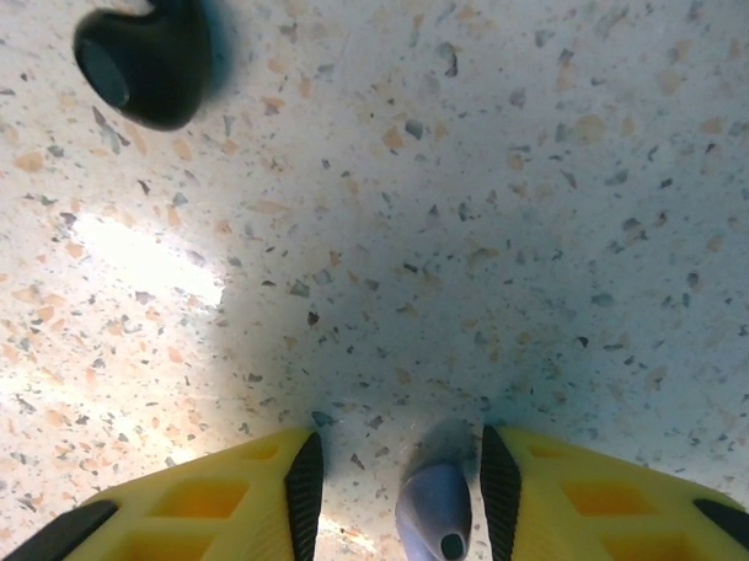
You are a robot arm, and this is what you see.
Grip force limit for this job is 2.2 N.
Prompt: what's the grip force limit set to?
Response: The grip force limit is 2.2 N.

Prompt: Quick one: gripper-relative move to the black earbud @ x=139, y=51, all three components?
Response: left 3.3 cm / up 7.0 cm / back 0.3 cm

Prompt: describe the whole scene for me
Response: The camera looks down at a pale surface flecked with tan and grey chips, with bright glare on the left side. A dark rounded earbud-like piece is at the top left, and a lavender one sits at the bottom between two yellow fingers with black tips. The rest of the surface is clear.

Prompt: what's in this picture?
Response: Two small earbud-like objects, one black and one lavender, on a speckled surface, with yellow gripper fingers at the bottom edge.

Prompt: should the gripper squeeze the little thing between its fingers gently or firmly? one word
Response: Gently

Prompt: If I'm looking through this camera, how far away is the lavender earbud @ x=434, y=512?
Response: roughly 8.5 cm

